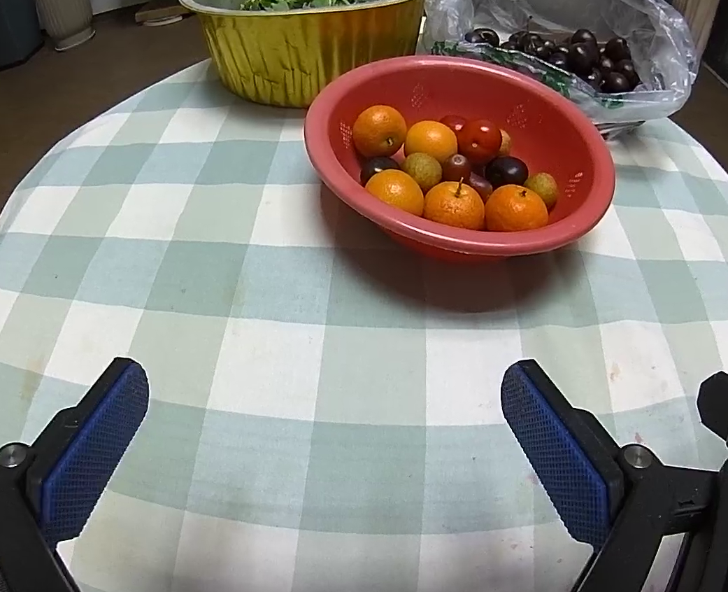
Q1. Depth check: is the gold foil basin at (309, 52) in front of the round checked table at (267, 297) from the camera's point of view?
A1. No.

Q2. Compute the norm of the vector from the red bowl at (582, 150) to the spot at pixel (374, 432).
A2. My estimate is 216mm.

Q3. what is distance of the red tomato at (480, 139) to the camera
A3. Roughly 268mm.

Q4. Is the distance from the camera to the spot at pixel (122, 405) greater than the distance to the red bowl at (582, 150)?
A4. No.

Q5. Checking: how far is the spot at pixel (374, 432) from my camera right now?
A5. The camera is 197mm from the spot at pixel (374, 432).

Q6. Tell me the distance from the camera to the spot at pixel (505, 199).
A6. Around 241mm.

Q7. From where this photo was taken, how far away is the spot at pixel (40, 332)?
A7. The depth is 210mm.

